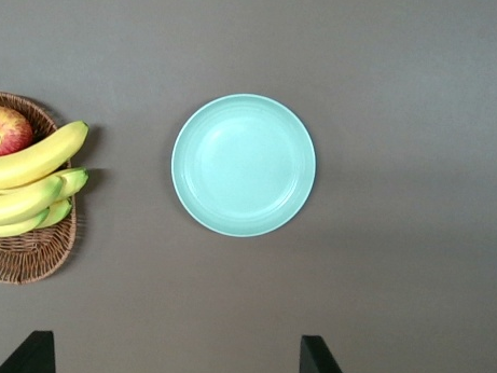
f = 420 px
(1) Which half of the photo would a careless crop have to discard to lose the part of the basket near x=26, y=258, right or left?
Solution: left
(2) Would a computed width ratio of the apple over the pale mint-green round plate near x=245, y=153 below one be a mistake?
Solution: no
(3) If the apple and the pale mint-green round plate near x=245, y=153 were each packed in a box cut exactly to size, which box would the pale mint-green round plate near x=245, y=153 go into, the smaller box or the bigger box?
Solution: the bigger box
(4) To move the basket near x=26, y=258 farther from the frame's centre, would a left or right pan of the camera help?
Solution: right
